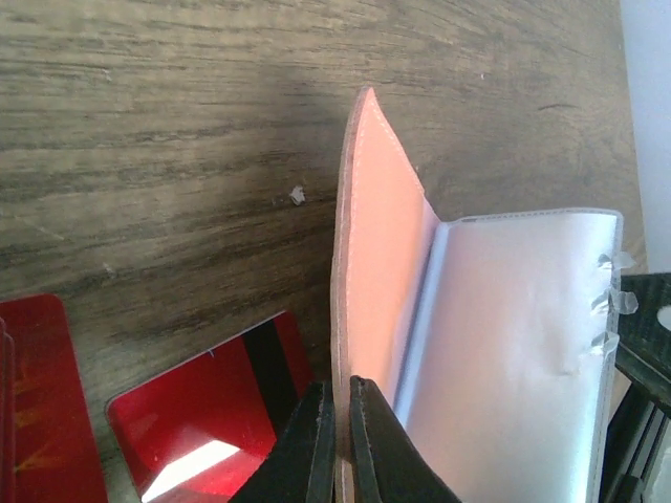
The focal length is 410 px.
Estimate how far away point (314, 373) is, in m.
0.129
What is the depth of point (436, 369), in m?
0.131
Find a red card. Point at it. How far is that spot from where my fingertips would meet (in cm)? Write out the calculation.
Where the fingertips would meet: at (342, 404), depth: about 9.5 cm
Red card: at (199, 427), depth: about 10.3 cm
Ahead = object depth - fingertip depth = 10.3 - 9.5 = 0.8 cm
Right of the fingertips: about -3.6 cm
Down from the fingertips: about 0.9 cm
Straight-line distance = sqrt(ahead^2 + right^2 + down^2) = sqrt(0.8^2 + (-3.6)^2 + 0.9^2) = 3.8 cm
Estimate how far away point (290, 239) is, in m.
0.126
